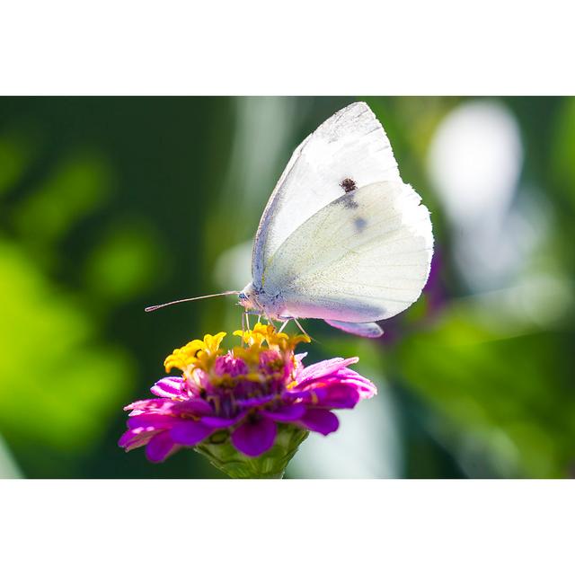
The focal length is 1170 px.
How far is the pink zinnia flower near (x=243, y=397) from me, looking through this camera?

14.6 cm.

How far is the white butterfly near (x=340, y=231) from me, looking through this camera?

17.0 cm.

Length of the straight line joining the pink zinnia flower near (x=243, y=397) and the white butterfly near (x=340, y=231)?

3.4 cm.

